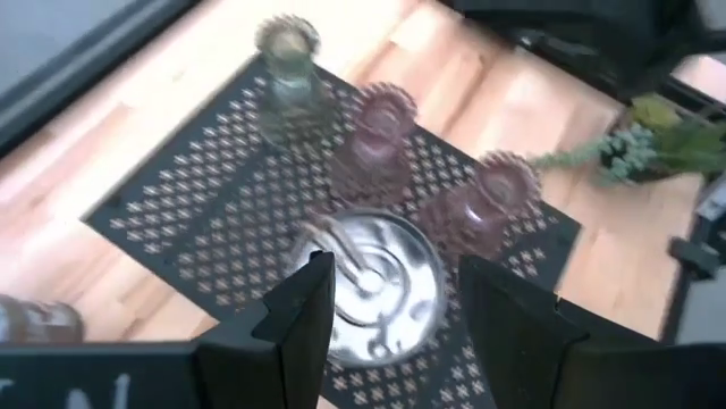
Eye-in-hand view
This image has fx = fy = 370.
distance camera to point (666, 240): 46.1 cm
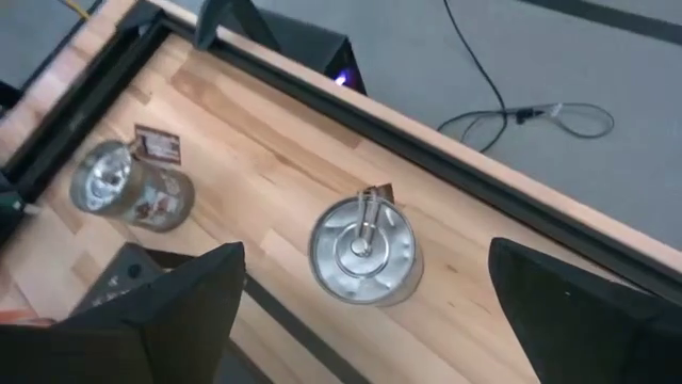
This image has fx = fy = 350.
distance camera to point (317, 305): 32.5 cm
